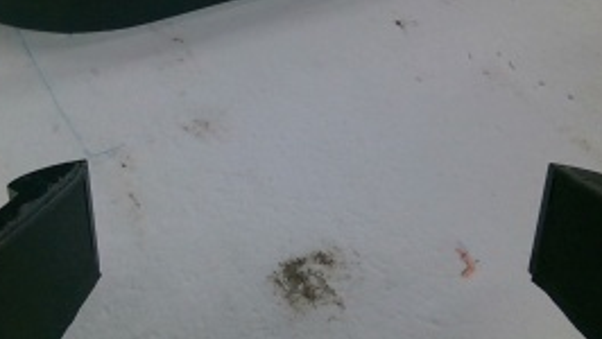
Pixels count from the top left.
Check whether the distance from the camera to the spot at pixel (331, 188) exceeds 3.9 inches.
yes
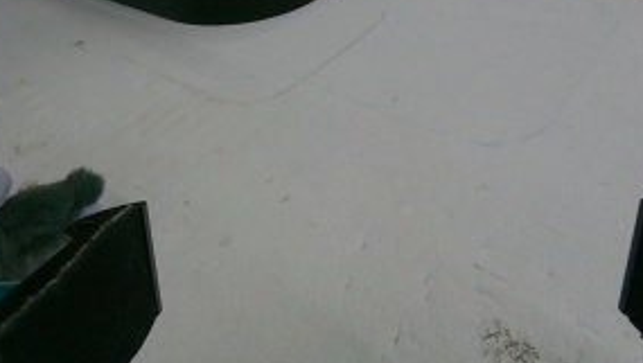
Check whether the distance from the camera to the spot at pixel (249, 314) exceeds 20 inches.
no
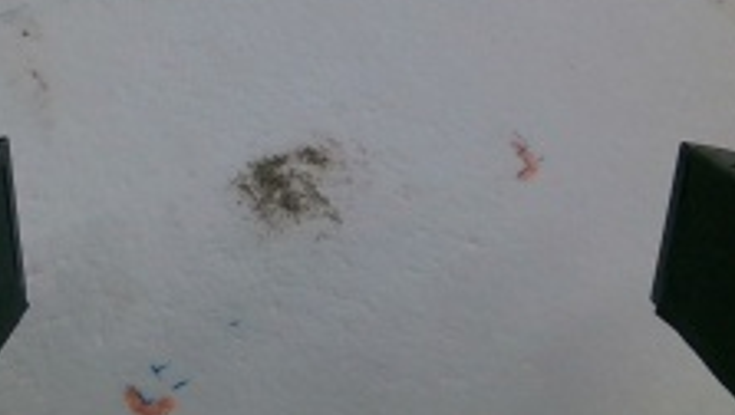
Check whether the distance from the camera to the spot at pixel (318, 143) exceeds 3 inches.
yes
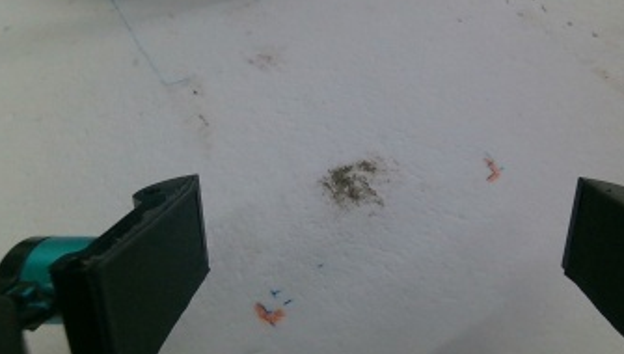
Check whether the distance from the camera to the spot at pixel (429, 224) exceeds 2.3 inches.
yes
